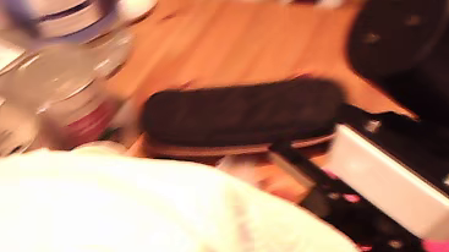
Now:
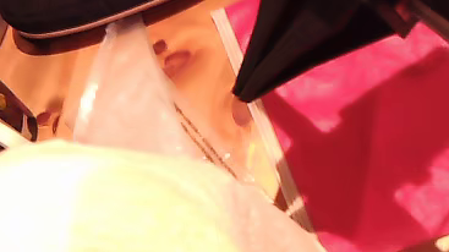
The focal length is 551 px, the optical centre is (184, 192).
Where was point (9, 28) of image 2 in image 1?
[139, 140]
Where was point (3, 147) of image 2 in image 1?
hidden
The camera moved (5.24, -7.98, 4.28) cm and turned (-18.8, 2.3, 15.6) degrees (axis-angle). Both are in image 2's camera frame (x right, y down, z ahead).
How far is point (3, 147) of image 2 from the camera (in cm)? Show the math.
In image 1: hidden, so can't triangulate
Depth ≈ 48.1 cm
